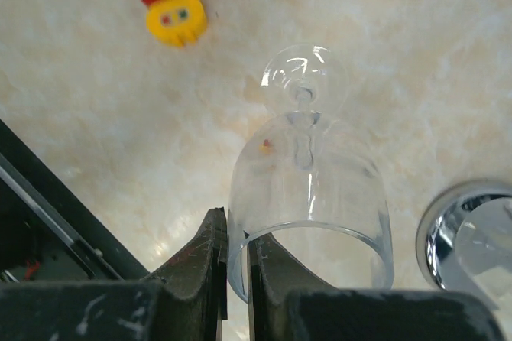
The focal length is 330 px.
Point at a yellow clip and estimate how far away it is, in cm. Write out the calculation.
Pixel: (176, 21)
Edge pixels: (149, 30), (204, 11)
Apparent span = √((204 - 149)² + (30 - 11)²) = 58 px
Real span ≈ 6.2 cm
Distance from the camera = focal length · real span / apparent span = 330 · 6.2 / 58 = 35.3 cm
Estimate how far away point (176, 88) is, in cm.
38.5
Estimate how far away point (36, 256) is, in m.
0.393
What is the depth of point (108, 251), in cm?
41.0
